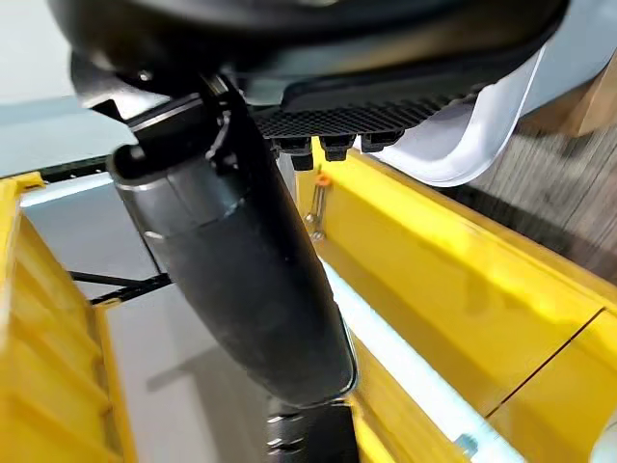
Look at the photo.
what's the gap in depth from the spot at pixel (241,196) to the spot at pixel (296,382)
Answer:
3.4 cm
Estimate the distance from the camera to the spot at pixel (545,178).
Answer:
57.5 cm
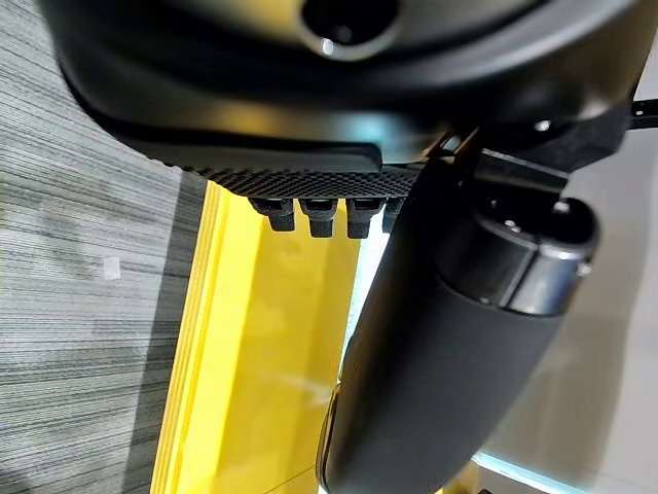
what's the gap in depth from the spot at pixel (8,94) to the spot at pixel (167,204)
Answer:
20.3 cm
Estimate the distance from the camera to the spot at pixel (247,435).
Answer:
65.1 cm
